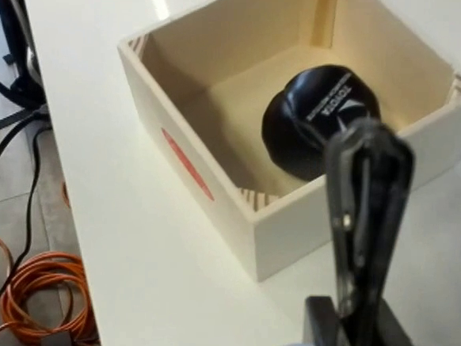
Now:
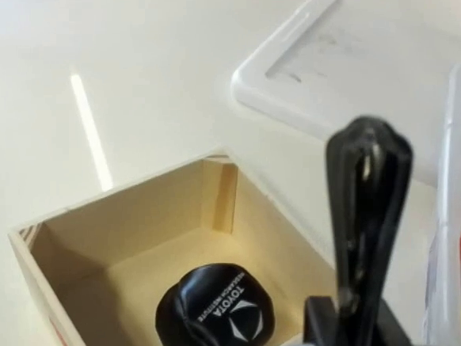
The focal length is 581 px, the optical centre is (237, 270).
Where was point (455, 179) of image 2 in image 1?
out of view
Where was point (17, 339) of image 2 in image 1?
[131, 158]
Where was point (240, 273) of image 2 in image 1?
[346, 73]
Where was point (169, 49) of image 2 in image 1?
out of view
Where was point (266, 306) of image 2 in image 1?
[373, 106]
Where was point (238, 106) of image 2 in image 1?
out of view
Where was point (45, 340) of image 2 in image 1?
[157, 158]
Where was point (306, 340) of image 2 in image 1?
on the gripper
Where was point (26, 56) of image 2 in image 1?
out of view
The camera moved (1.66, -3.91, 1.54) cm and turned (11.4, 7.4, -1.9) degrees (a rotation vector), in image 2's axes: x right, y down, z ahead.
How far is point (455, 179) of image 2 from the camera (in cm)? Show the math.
In image 1: out of view, so can't triangulate
Estimated depth: about 26.2 cm
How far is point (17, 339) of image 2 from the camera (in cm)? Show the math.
In image 1: (131, 158)
Lens distortion: small
Corrected for the turn = (131, 158) rotated by (-11.4, -7.4, 1.9) degrees = (56, 269)
Shift in y = 269 - 339 = -70 px
Pixels from centre = 269 - 270 = -1 px
Depth = (focal length * move down - pixels from centre * move ahead) / shift = (581 * (-3.91) - (-1) * 1.54) / (-70) = (-2271.71 - (-1.54)) / (-70) = -2270.17 / (-70) = 32.4 cm
